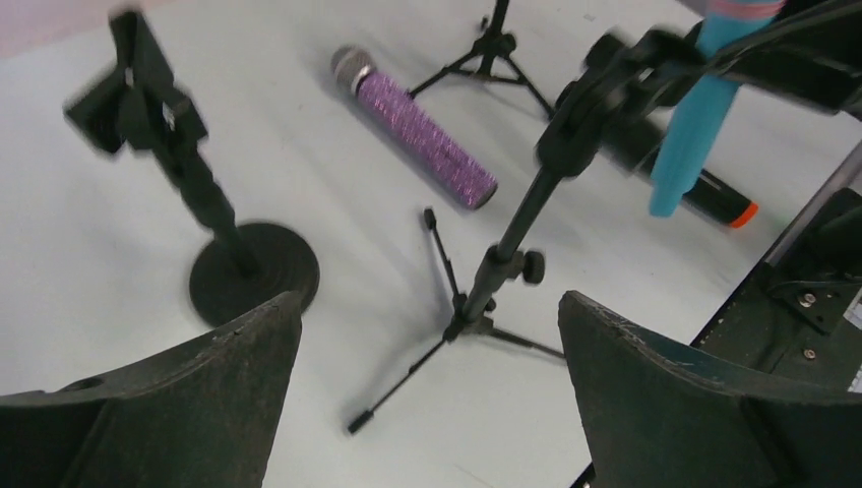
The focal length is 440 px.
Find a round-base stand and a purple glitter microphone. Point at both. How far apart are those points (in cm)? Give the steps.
Round-base stand: pixel (226, 294), depth: about 37.0 cm
Purple glitter microphone: pixel (384, 99), depth: about 46.3 cm
Gap across the image: about 23.2 cm
Depth gap = 46.3 - 37.0 = 9.3 cm
Distance = sqrt(gap across the image^2 + depth gap^2) = sqrt(23.2^2 + 9.3^2) = 25.0 cm
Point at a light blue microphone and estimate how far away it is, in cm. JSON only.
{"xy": [692, 146], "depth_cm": 31.0}
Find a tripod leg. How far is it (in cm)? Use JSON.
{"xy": [366, 416], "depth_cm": 34.6}
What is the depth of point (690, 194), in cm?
47.6
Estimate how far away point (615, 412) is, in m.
0.103
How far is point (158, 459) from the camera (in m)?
0.072
